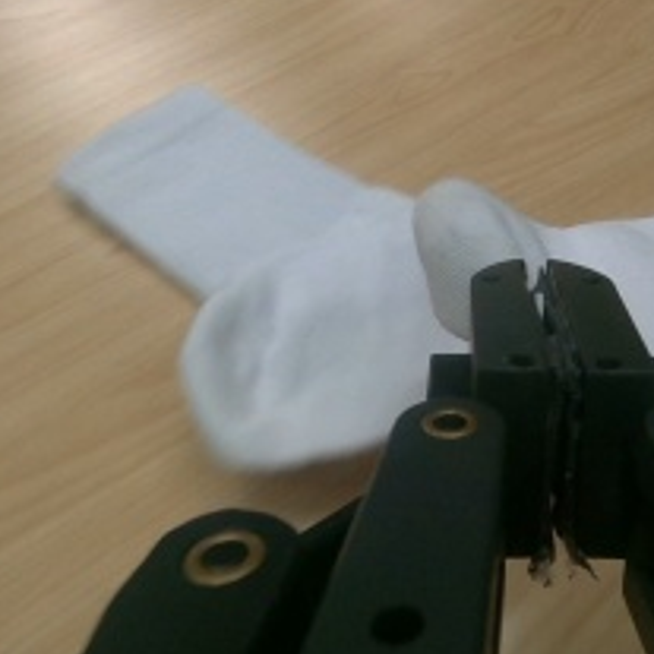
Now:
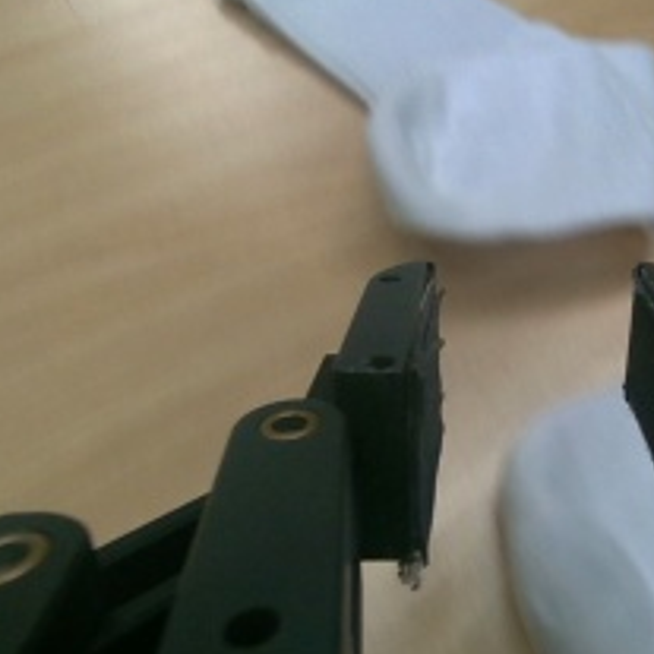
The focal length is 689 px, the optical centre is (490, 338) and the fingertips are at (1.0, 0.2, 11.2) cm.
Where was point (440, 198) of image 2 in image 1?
[256, 421]
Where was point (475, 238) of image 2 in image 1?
[285, 465]
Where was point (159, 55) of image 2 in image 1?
[2, 272]
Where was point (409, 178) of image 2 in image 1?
[220, 406]
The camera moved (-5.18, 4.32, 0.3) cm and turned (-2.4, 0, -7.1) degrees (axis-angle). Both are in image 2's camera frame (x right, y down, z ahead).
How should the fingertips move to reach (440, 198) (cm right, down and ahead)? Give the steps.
In image 1: (256, 421)
Lens distortion: small
With the camera's turn undone = (256, 421) rotated by (2.4, 0, 7.1) degrees = (250, 363)
Shift in x = 250 − 440 = -190 px
Pixels from centre = 250 − 490 = -240 px
Depth = (focal length × move right − pixels from centre × move ahead) ÷ shift = (689 × (-5.18) − (-240) × 0.3) ÷ (-190) = (-3569.02 − (-72)) ÷ (-190) = -3497.02 ÷ (-190) = 18.4 cm
Right of the camera = (x − centre x) × depth ÷ focal length = (440 − 490) × 18.4 ÷ 689 = -1.3 cm
Down from the camera = (y − centre y) × depth ÷ focal length = (198 − 338) × 18.4 ÷ 689 = -3.7 cm
From the fingertips = (right, down, depth) − fingertips = (-1.3, -3.7, 18.4) − (1.0, 0.2, 11.2) = (-2.3, -3.9, 7.2) cm
Between the fingers? no
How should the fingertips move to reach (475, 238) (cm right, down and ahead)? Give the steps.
In image 1: (285, 465)
Lens distortion: small
With the camera's turn undone = (285, 465) rotated by (2.4, 0, 7.1) degrees = (274, 409)
Shift in x = 274 − 475 = -201 px
Pixels from centre = 274 − 490 = -216 px
Depth = (focal length × move right − pixels from centre × move ahead) ÷ shift = (689 × (-5.18) − (-216) × 0.3) ÷ (-201) = (-3569.02 − (-64.8)) ÷ (-201) = -3504.22 ÷ (-201) = 17.4 cm
Right of the camera = (x − centre x) × depth ÷ focal length = (475 − 490) × 17.4 ÷ 689 = -0.4 cm
Down from the camera = (y − centre y) × depth ÷ focal length = (238 − 338) × 17.4 ÷ 689 = -2.5 cm
From the fingertips = (right, down, depth) − fingertips = (-0.4, -2.5, 17.4) − (1.0, 0.2, 11.2) = (-1.4, -2.7, 6.2) cm
Between the fingers? no
